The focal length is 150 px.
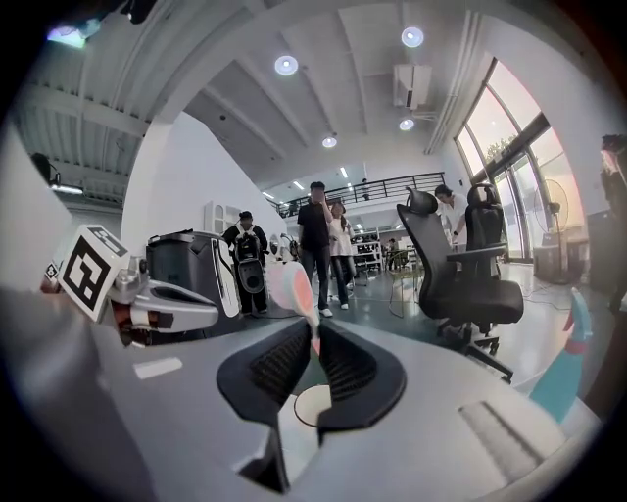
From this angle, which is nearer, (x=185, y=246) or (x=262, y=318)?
(x=185, y=246)

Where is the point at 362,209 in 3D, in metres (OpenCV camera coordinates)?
(1.747, -1.444, 5.298)

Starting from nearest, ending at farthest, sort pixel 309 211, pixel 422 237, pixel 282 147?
pixel 422 237 < pixel 309 211 < pixel 282 147

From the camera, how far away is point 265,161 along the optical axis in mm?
6149

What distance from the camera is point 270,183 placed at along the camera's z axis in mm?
6531

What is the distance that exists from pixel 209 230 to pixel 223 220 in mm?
340

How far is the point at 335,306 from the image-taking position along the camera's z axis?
212.9 centimetres

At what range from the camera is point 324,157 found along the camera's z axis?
18.891 ft

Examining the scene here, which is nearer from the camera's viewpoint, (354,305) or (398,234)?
(354,305)

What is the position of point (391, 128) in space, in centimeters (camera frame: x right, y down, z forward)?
(294.0, -466.1, 449.3)

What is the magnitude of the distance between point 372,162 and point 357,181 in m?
1.51

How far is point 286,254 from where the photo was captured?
374.2 cm

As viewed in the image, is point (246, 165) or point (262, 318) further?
point (246, 165)

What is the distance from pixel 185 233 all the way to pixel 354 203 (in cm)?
530.1

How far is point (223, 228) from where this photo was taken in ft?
7.88

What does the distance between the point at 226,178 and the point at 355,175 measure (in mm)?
5706

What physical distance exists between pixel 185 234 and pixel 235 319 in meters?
0.91

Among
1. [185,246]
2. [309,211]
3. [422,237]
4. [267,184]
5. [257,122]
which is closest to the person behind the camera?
[422,237]

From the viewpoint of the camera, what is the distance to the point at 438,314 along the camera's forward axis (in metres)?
0.60

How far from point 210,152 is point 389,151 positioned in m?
6.05

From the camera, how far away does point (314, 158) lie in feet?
19.15

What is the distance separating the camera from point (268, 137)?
502.3cm

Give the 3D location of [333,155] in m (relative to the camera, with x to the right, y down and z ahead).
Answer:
(0.735, -3.929, 5.663)
